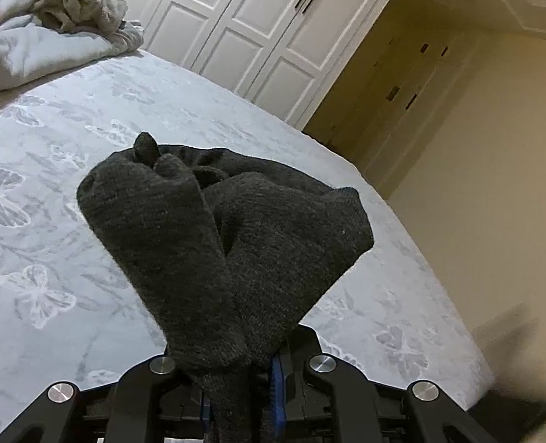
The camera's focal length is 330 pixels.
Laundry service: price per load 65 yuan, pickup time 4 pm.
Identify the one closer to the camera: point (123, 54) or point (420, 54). Point (123, 54)
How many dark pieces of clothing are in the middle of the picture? Just one
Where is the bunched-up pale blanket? It is lying on the far left part of the bed.
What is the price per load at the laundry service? 65 yuan
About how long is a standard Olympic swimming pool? 50 metres
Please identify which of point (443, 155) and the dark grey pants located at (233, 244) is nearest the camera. The dark grey pants located at (233, 244)
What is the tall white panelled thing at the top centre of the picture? A door
